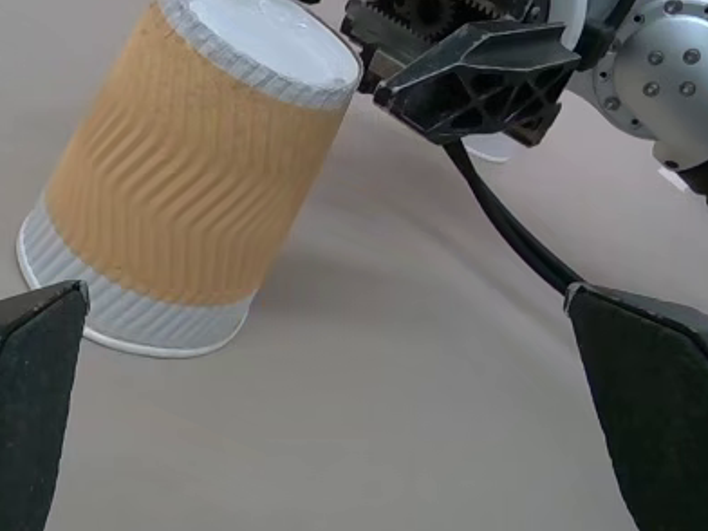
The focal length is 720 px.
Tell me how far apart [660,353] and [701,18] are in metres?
0.237

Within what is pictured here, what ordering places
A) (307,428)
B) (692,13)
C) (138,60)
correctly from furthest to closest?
(692,13) → (307,428) → (138,60)

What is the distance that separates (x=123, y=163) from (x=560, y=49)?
0.120m

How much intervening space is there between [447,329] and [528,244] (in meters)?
0.103

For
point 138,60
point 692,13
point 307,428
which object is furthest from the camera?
point 692,13

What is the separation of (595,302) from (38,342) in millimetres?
73

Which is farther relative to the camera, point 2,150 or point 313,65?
point 2,150

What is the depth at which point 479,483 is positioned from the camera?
0.220 metres

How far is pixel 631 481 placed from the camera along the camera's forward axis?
9.0 centimetres

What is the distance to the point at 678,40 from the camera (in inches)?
10.92

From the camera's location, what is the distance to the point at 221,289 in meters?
0.188

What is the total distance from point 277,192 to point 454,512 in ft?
0.341

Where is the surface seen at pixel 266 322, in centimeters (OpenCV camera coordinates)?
(-2.8, 1.7, 22.0)

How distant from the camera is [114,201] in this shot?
165 mm

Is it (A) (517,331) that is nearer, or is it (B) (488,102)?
(B) (488,102)

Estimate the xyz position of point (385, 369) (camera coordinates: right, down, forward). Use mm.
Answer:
(9, 34, 236)

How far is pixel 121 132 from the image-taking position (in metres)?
0.159

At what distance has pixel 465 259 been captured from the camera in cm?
31.8

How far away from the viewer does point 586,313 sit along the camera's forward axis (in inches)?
4.04

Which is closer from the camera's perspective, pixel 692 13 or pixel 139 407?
pixel 139 407

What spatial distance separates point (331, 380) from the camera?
0.217m

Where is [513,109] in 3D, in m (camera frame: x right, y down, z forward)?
(0.042, -0.042, 0.196)

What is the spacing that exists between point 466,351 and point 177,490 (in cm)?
13.6
